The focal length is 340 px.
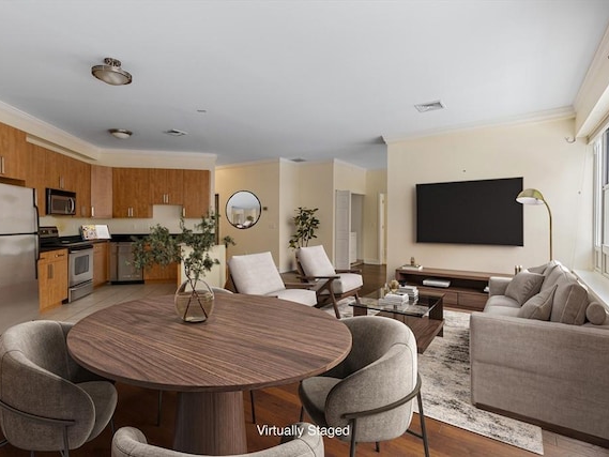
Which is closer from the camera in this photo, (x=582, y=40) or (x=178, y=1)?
(x=178, y=1)

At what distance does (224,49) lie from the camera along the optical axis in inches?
109

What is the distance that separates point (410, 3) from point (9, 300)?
4625mm

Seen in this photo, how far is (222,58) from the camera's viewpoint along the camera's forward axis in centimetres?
292

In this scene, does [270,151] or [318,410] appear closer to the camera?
[318,410]

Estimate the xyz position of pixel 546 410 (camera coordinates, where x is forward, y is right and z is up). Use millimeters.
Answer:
(1977, 1421, -1069)

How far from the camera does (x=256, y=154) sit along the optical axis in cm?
700

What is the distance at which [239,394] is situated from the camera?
1509 millimetres

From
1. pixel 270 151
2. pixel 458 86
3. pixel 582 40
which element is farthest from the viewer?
pixel 270 151

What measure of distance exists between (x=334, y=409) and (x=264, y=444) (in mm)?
842

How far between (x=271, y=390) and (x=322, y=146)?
4.75 meters

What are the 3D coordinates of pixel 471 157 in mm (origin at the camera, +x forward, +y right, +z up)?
(4875, 2421, 1024)

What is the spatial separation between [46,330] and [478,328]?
8.07 ft

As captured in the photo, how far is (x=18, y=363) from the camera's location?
121 centimetres

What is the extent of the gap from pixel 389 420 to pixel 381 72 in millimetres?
2955

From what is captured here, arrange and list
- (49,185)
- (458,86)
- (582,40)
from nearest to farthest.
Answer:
(582,40), (458,86), (49,185)

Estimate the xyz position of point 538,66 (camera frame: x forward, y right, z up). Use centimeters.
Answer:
(312, 217, 150)

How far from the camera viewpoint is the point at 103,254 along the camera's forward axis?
6131mm

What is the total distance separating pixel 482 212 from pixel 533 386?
10.6 feet

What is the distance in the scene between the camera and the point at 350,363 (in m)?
1.69

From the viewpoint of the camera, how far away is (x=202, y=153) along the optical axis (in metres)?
6.76

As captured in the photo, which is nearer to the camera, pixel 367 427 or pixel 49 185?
pixel 367 427

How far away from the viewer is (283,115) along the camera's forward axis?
14.7 ft
